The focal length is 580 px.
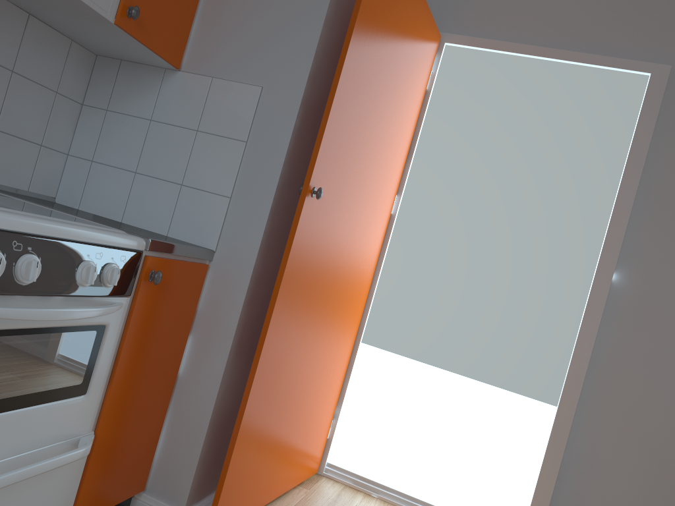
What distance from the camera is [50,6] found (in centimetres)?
166

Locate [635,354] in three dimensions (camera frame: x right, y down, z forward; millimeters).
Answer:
(1246, 425, 2305)

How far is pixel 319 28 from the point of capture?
1.84 m

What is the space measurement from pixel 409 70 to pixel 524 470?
274 inches

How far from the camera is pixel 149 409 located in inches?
69.0

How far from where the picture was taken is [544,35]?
8.29ft

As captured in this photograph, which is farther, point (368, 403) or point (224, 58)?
point (368, 403)

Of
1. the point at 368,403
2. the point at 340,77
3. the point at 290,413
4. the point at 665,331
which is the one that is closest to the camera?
the point at 340,77

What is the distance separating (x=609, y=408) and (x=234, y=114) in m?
1.83

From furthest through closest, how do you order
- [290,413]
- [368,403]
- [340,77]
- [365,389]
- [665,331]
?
[365,389] > [368,403] > [665,331] > [290,413] > [340,77]

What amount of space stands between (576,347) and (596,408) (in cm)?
25

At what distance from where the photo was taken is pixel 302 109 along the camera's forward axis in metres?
1.86

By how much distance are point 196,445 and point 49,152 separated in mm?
1106

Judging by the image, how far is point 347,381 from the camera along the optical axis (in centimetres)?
261

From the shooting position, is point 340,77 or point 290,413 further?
point 290,413

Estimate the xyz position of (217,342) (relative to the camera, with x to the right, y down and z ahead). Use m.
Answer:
(-0.32, 0.30, 1.84)

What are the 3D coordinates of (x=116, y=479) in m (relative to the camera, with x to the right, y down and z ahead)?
(-0.59, 0.67, 1.68)

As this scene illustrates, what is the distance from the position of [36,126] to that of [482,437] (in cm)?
848

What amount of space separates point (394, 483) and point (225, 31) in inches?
203

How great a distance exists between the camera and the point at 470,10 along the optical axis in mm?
2632

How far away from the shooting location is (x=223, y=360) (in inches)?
72.2

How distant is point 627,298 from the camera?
7.65 feet

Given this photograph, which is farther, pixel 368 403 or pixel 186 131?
pixel 368 403
